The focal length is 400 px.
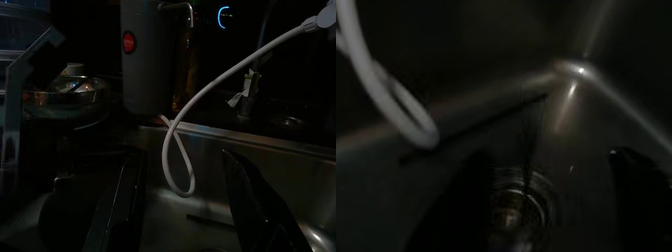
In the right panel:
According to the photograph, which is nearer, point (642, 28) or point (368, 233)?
point (368, 233)

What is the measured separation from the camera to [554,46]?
0.507 m

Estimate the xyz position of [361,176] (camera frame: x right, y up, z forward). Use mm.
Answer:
(-138, -49, 389)

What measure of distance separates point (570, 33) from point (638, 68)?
0.323 ft

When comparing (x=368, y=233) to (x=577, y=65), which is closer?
(x=368, y=233)

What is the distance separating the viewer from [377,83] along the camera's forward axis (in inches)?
9.19

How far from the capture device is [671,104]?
47.7cm

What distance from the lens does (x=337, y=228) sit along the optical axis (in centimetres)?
35.2

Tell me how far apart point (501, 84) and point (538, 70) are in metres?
0.058

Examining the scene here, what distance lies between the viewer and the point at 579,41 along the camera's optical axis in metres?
0.508

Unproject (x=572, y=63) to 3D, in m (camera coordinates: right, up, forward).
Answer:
(0.094, 0.085, 0.524)

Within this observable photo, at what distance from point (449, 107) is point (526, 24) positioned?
0.431ft

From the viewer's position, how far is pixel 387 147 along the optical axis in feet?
1.362

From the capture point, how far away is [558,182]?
17.15 inches

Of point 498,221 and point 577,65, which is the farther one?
point 577,65

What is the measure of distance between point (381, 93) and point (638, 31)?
35.3 cm

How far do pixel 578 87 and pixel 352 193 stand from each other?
30.8 centimetres

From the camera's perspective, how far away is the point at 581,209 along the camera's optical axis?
1.370ft

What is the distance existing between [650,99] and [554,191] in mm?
185

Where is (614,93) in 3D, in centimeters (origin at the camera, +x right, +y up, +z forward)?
(14.9, 4.4, 51.9)

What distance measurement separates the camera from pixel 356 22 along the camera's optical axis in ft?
0.740
